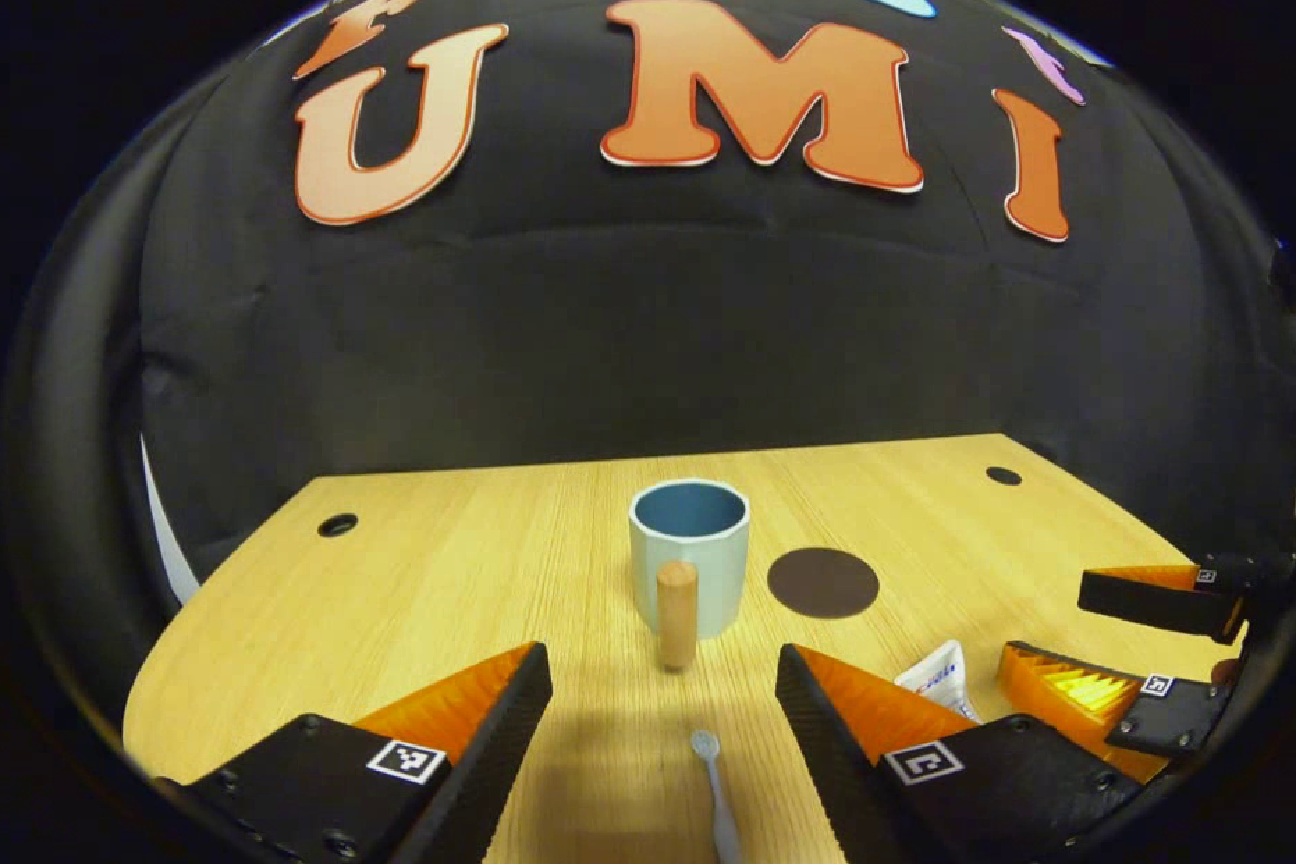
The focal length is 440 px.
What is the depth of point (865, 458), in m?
0.505
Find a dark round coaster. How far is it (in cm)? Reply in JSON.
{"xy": [819, 579], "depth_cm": 31.2}
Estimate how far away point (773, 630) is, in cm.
27.2
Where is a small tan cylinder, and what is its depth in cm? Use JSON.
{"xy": [677, 579], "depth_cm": 21.4}
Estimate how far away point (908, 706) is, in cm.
8.8
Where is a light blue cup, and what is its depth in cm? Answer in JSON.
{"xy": [689, 512], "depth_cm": 30.4}
